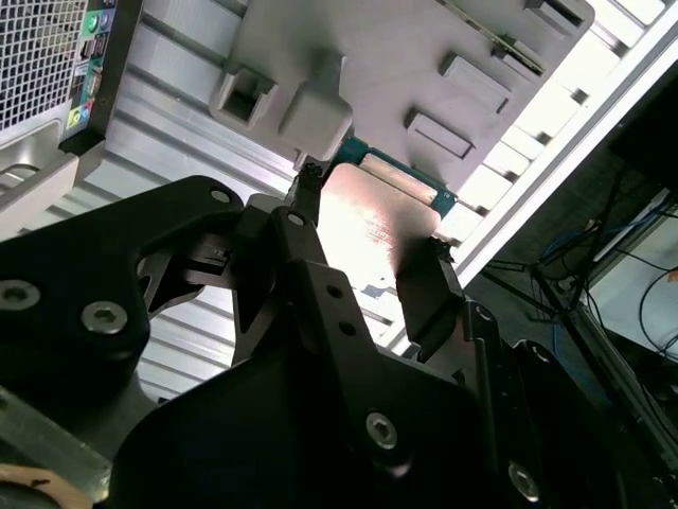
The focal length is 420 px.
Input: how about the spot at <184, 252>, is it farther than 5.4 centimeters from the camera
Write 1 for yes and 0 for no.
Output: 1
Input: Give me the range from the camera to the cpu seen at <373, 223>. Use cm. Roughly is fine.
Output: Somewhere near 14 centimeters.
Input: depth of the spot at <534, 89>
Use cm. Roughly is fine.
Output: Its depth is about 32 centimeters.
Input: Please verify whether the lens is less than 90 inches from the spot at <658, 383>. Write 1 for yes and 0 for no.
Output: 1
